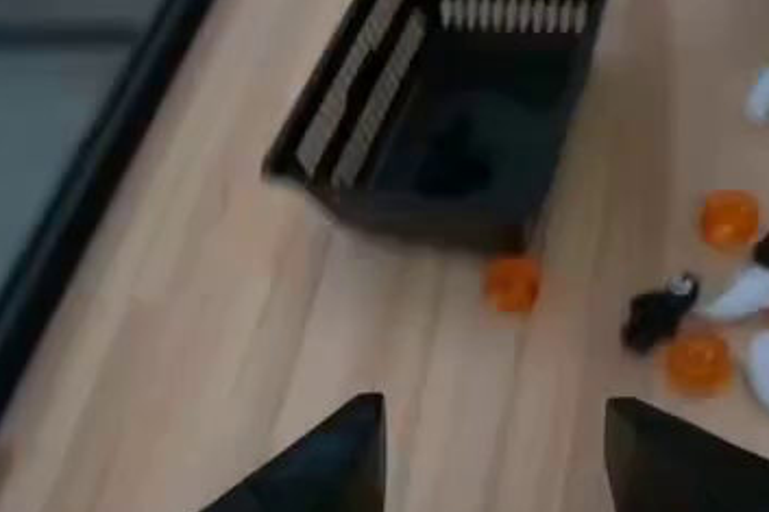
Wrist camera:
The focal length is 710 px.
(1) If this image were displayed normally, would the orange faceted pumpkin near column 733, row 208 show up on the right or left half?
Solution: right
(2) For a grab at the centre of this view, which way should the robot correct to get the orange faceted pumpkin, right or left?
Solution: right
